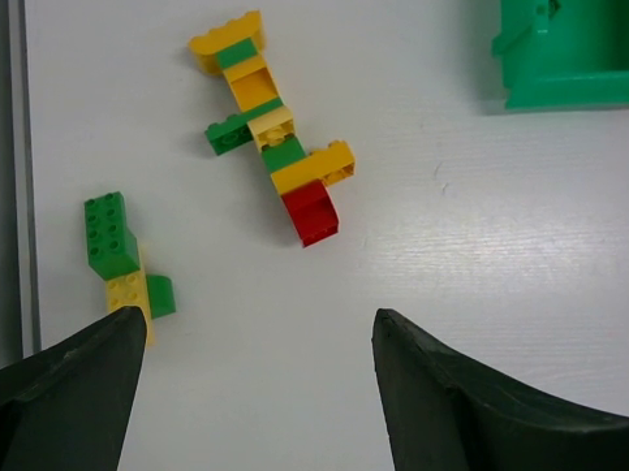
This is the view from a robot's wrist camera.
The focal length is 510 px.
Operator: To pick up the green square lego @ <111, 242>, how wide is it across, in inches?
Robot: 1.3 inches
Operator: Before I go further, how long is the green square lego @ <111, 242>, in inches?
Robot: Somewhere around 2.6 inches.
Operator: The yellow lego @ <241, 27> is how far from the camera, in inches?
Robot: It's 15.7 inches away.
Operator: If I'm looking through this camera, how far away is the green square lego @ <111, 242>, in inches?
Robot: Roughly 15.4 inches.
